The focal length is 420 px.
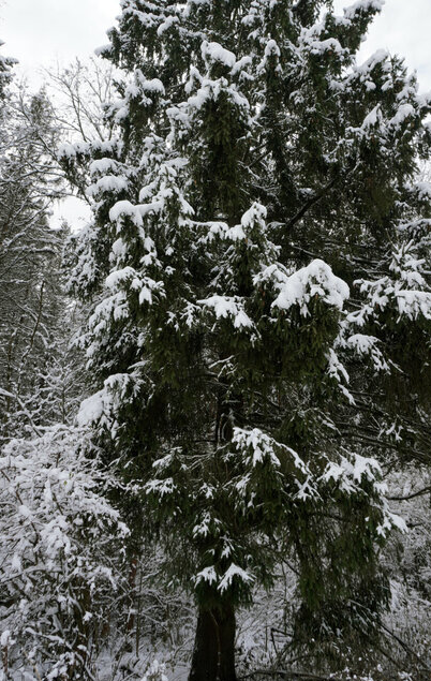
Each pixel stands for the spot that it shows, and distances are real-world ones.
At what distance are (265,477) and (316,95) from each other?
476 cm

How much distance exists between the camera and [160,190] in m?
4.82

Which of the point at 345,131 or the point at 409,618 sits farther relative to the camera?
the point at 409,618

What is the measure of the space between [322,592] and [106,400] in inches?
124

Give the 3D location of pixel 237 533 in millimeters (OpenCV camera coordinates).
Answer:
(250, 2194, 4794)

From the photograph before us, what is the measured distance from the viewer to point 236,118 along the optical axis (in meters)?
5.26

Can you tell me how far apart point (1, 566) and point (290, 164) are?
260 inches

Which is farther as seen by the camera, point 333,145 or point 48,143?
point 48,143

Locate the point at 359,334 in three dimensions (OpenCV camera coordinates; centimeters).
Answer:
(166, -7, 487)

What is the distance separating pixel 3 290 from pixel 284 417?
1152cm

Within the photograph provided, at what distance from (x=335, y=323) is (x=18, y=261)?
36.0 ft

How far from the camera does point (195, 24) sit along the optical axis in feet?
22.6

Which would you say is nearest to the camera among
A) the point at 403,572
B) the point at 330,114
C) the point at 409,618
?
the point at 330,114

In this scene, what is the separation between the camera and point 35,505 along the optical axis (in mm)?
4412

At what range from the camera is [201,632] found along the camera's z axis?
220 inches

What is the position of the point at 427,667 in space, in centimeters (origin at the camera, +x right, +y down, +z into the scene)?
(277, 428, 551)

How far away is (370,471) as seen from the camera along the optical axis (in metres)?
4.29

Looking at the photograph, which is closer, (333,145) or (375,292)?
(375,292)

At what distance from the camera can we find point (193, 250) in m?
5.68

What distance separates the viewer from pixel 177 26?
21.1 feet

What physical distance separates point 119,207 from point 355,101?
3763 millimetres

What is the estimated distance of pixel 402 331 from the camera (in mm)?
4793

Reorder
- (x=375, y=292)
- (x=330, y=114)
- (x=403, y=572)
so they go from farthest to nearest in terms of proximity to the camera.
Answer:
(x=403, y=572), (x=330, y=114), (x=375, y=292)
